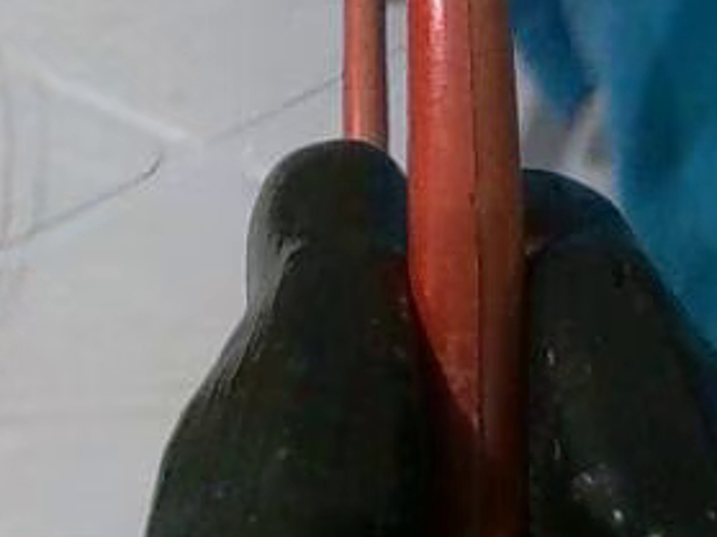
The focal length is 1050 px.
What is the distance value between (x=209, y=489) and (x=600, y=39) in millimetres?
120

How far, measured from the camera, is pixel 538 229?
0.08 meters

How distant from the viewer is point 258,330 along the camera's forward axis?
0.227 feet

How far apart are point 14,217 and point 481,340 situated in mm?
166

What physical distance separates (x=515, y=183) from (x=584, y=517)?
2.5cm

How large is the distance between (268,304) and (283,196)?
20 millimetres

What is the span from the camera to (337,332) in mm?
66

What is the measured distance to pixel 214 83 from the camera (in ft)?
0.84

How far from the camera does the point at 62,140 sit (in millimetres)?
237

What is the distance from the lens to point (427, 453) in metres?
0.07

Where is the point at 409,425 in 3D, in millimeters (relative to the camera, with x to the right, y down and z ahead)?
(3, 9, 63)

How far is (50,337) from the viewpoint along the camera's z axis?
190 mm

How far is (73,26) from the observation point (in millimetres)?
279

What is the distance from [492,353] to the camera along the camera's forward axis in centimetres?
7.0

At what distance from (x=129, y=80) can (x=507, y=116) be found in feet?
0.64

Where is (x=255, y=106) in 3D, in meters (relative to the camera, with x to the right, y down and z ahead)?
(-0.024, -0.039, 0.247)

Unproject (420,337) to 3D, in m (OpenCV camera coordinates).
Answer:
(0.004, 0.004, 0.071)

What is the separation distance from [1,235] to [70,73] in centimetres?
6.4
